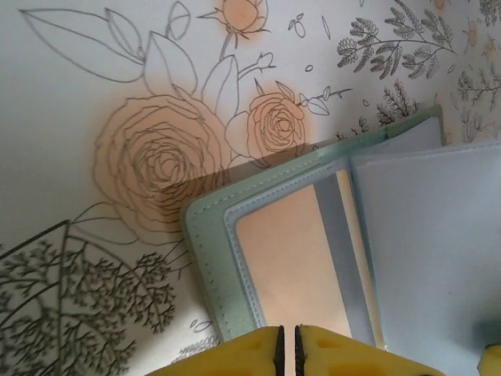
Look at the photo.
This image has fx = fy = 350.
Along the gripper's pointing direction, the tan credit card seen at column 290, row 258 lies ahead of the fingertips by 3.1 centimetres.
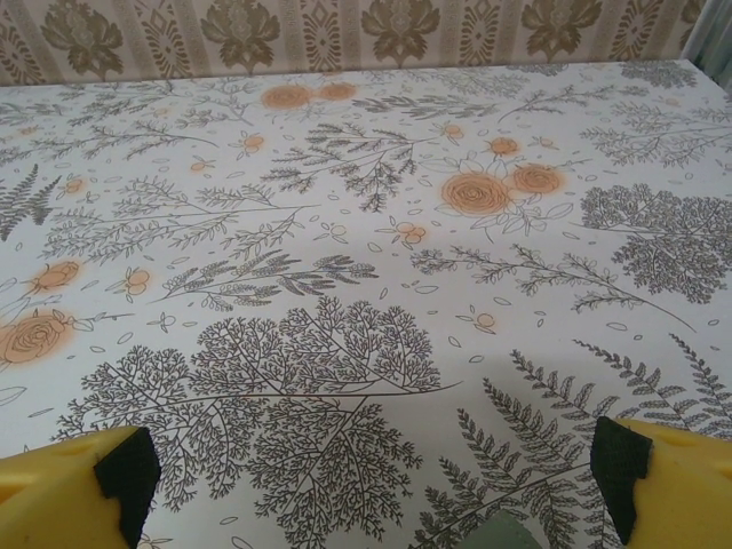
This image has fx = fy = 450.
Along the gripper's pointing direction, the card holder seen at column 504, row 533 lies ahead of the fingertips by 2.6 centimetres.
